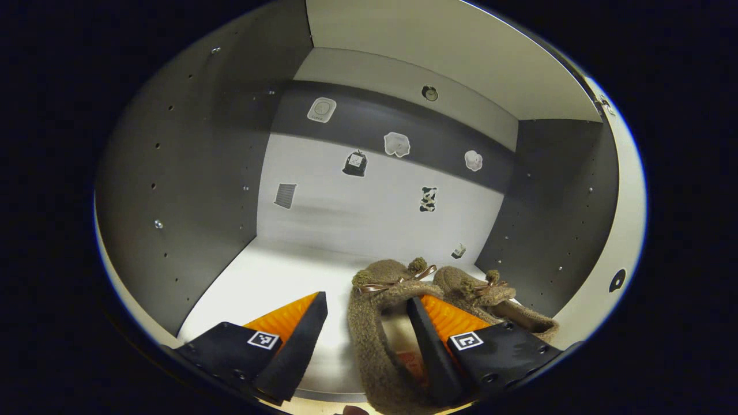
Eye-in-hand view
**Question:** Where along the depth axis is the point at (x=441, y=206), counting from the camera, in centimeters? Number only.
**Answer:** 34.0

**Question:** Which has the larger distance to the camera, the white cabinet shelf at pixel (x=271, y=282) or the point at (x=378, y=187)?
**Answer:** point at (x=378, y=187)

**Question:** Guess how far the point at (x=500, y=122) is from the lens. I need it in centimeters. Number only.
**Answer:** 28.6

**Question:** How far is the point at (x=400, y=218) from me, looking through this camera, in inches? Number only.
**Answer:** 13.3

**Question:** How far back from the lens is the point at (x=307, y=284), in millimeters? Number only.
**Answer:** 231

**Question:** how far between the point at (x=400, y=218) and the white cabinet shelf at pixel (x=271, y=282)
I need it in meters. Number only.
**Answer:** 0.251

